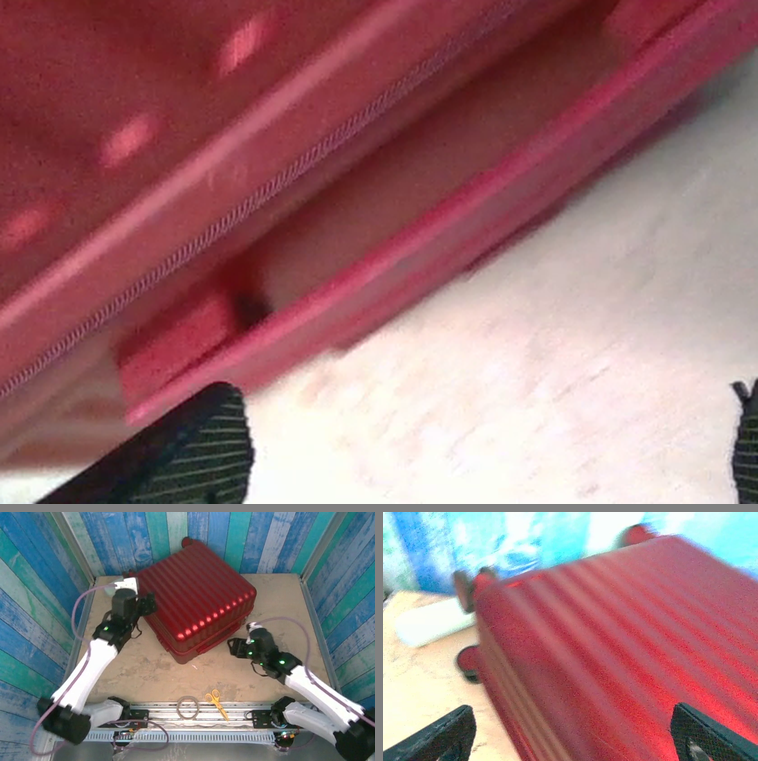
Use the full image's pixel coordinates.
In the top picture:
Give me the side offset to the red side handle near [498, 200], measured from the fingertips. Give it in cm.
=> 0.2 centimetres right
